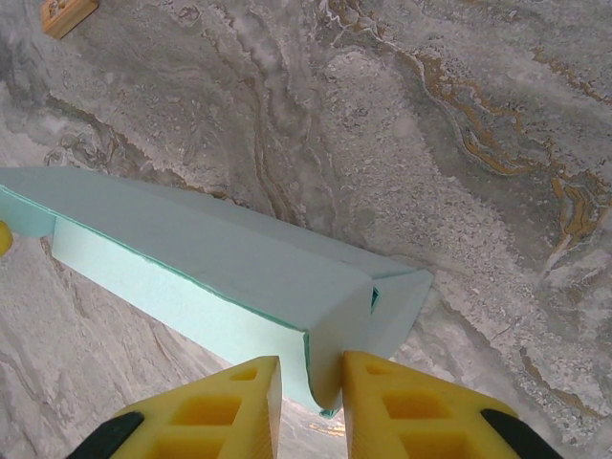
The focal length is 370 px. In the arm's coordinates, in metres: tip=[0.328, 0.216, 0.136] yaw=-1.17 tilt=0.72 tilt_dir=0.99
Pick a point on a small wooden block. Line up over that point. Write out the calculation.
Small wooden block: at (62, 14)
Where the gripper would land: (311, 371)
Offset right in the image ≈ -0.287 m
Offset up in the image ≈ 0.266 m
Image right, in the arm's axes = (cos(yaw), sin(yaw)) = (cos(-1.17), sin(-1.17)) = (0.390, -0.921)
Image up, in the arm's axes = (-sin(yaw), cos(yaw)) = (0.921, 0.390)
Move = offset right × image right + offset up × image up = -0.287 × (0.390, -0.921) + 0.266 × (0.921, 0.390) = (0.133, 0.368) m
Goal = tip + move = (0.328, 0.216) + (0.133, 0.368) = (0.461, 0.584) m
Distance to move = √(0.133² + 0.368²) = 0.391 m
Lined up before moving (within 0.02 m)? 0.391 ≥ 0.02, so no
